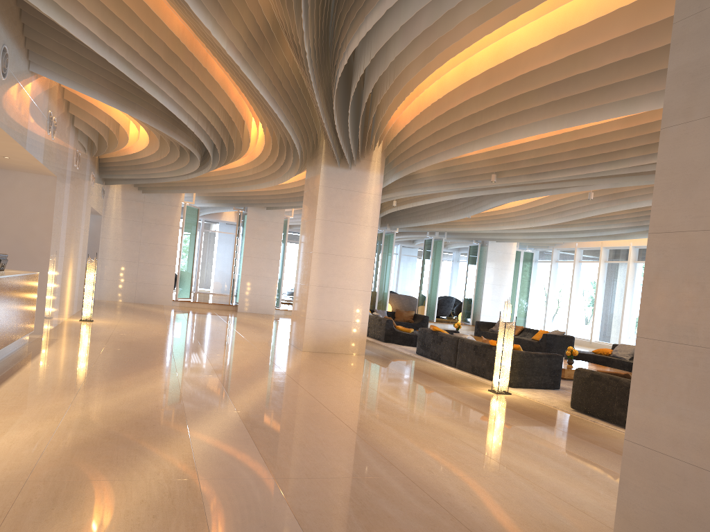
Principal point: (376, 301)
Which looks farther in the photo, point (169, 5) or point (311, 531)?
point (169, 5)

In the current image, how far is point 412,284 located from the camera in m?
31.0

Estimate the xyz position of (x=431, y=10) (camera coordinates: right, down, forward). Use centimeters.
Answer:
(48, -250, 529)

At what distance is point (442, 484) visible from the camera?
4.48 metres

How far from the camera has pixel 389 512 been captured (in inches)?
150

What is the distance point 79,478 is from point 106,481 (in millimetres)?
169

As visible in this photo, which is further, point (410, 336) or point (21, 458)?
point (410, 336)

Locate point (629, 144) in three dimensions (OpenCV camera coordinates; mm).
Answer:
(3543, -2196, 8589)

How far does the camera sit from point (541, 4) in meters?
5.65

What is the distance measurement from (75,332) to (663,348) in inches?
400

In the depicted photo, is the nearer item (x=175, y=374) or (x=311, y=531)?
(x=311, y=531)

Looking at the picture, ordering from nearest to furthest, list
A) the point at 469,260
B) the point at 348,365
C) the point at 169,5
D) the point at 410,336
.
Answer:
the point at 169,5
the point at 348,365
the point at 410,336
the point at 469,260

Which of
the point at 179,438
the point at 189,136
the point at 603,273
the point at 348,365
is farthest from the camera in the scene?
the point at 603,273

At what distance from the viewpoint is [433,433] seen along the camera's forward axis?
6027 mm

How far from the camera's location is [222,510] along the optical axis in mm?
3565

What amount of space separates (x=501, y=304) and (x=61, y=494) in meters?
21.5

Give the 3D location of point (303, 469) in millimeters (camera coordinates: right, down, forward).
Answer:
(-533, 1228, 4493)

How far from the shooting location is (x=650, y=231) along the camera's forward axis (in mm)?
3672

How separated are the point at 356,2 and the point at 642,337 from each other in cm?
366

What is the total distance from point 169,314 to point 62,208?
20.4ft

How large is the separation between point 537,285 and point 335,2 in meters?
20.5

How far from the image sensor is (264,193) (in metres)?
18.7

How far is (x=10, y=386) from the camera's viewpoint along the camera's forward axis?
6.17m
